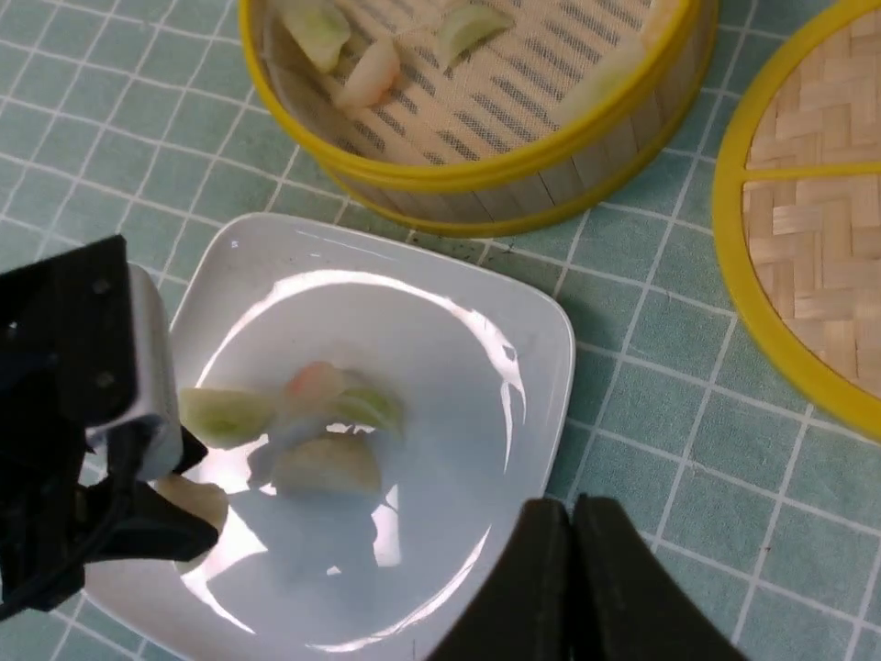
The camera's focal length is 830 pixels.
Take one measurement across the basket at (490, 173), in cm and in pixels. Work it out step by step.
Physical size ≈ 10.9 cm
Edge pixels: (478, 47), (478, 236)
Size in the image = 236 − 47 = 189 px
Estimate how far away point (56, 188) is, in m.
0.555
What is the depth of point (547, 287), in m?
0.454
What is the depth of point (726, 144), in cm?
43.8
